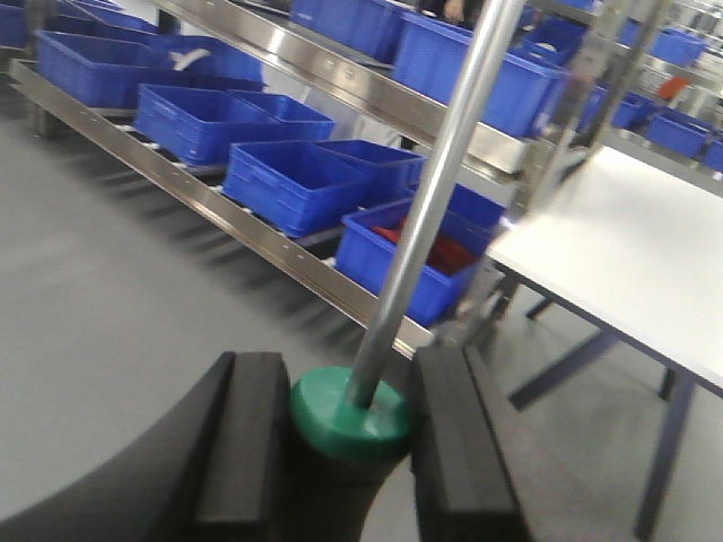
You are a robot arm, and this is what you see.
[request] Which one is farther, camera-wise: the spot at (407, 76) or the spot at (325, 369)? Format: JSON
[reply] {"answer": "spot at (407, 76)"}
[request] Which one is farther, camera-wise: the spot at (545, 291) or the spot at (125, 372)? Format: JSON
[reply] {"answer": "spot at (125, 372)"}
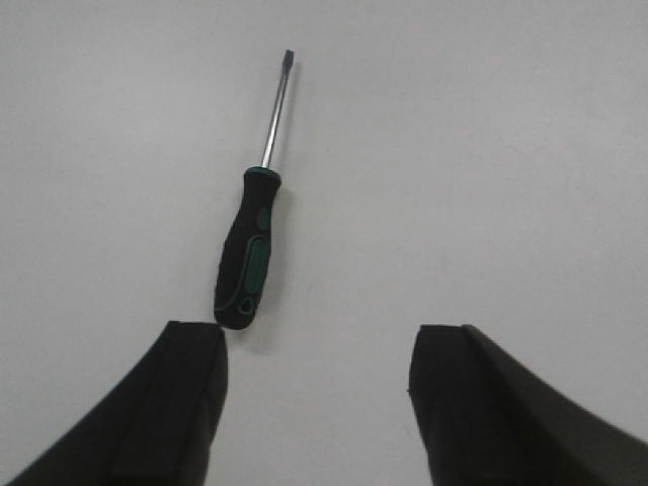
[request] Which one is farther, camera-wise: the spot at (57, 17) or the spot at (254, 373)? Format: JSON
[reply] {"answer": "spot at (57, 17)"}
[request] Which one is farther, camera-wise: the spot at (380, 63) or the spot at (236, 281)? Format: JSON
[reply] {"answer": "spot at (380, 63)"}
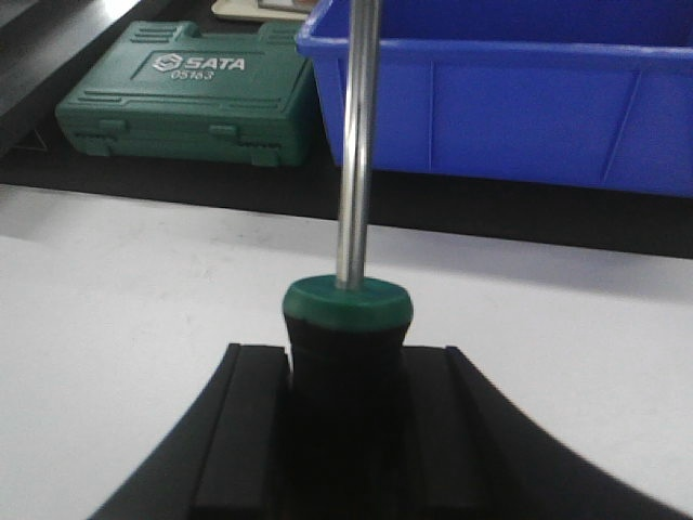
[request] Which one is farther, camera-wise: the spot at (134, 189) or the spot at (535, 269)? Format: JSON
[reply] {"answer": "spot at (134, 189)"}
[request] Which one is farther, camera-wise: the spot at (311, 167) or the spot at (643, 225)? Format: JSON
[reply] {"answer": "spot at (311, 167)"}
